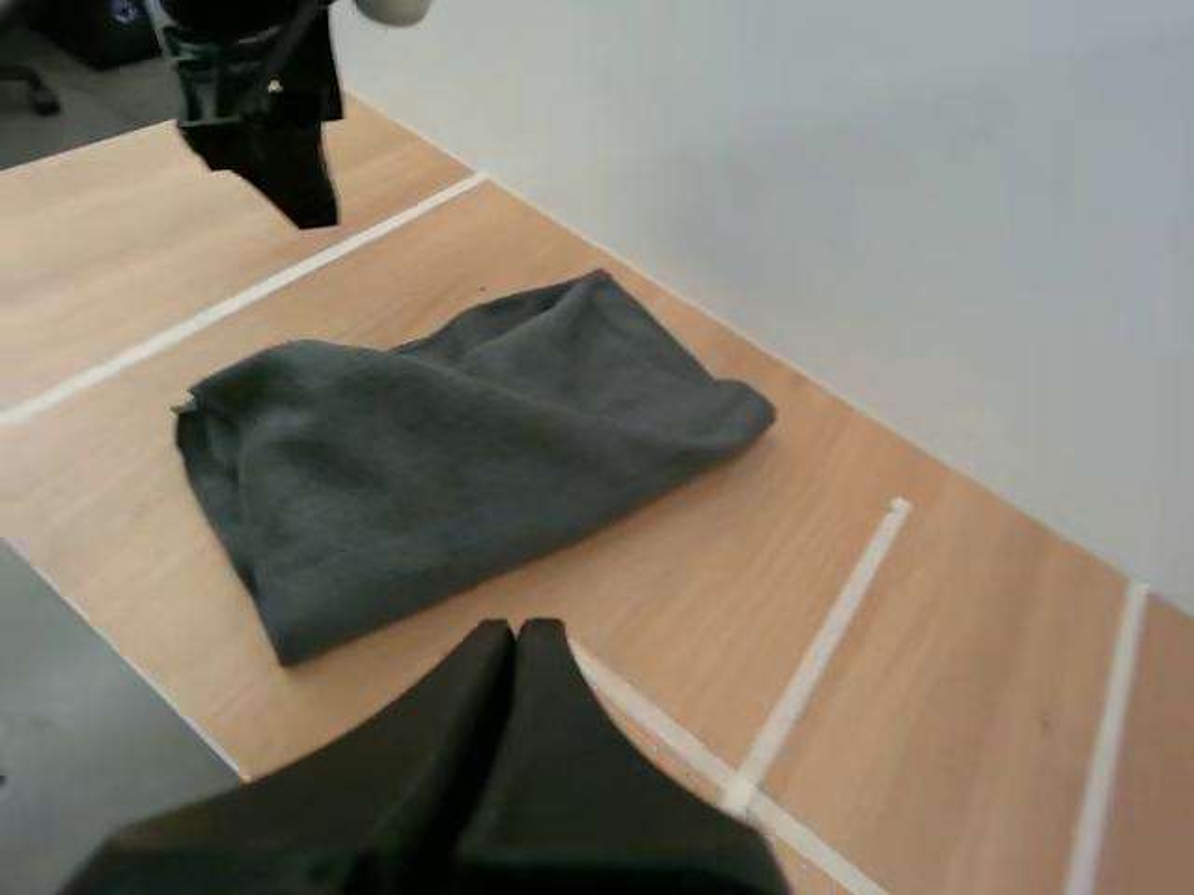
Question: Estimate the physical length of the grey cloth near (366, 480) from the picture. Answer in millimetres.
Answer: 345 mm

